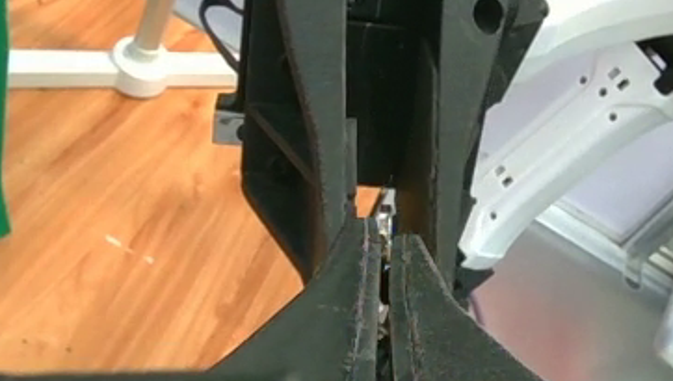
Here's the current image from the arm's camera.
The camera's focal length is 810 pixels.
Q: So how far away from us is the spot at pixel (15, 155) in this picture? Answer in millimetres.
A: Around 672 mm.
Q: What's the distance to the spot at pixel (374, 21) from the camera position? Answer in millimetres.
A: Looks like 209 mm.
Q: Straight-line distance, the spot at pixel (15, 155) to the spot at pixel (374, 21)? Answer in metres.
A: About 0.537 m apart.
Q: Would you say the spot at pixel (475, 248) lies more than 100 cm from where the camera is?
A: Nope.
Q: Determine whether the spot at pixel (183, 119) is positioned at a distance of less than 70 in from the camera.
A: Yep.
